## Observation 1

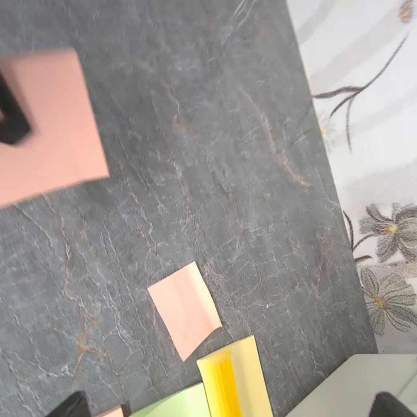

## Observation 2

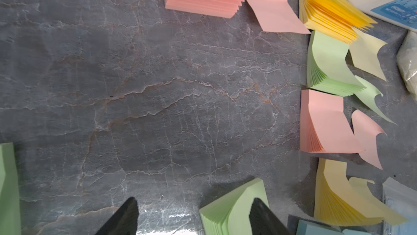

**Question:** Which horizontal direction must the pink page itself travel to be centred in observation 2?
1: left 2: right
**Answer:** 1

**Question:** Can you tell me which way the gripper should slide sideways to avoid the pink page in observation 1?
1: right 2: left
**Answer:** 1

